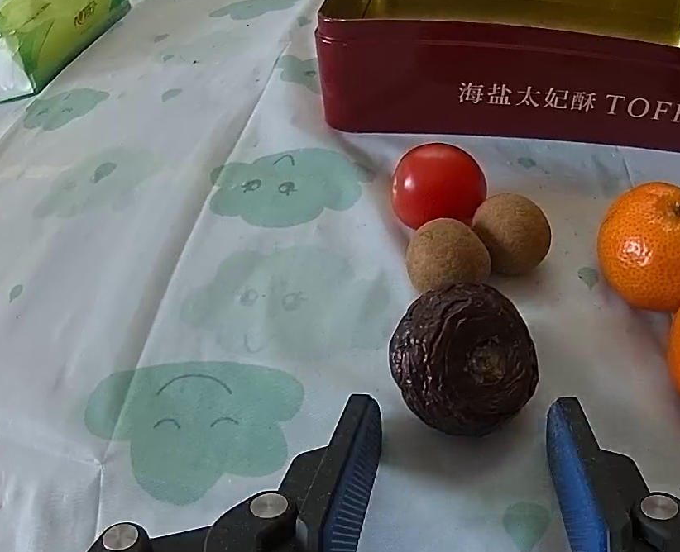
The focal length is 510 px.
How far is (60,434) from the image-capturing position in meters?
0.140

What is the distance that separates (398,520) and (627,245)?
9.8 cm

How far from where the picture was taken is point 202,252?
7.07 inches

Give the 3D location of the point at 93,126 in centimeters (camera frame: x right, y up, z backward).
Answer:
(-14.3, 8.1, -25.5)

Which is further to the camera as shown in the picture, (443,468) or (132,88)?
(132,88)

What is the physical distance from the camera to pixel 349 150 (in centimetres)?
20.6

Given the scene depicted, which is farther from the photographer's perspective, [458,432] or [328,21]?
[328,21]

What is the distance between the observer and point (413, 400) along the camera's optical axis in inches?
4.52

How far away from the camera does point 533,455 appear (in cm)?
11.7

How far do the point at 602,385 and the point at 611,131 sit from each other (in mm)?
120

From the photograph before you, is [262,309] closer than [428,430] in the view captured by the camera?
No

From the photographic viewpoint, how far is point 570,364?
0.132m

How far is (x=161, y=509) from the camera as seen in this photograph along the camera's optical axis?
0.123 metres

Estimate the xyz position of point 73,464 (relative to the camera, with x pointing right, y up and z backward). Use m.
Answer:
(-0.085, -0.055, -0.133)

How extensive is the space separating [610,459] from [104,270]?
0.177m

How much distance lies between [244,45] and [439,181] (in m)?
0.200

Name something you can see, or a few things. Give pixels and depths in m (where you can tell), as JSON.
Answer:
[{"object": "red cherry tomato", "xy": [438, 183], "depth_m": 0.153}, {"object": "green tissue pack", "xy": [44, 24]}, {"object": "cloud-patterned tablecloth", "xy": [44, 297], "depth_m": 0.177}]

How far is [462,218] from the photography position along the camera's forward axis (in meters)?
0.155
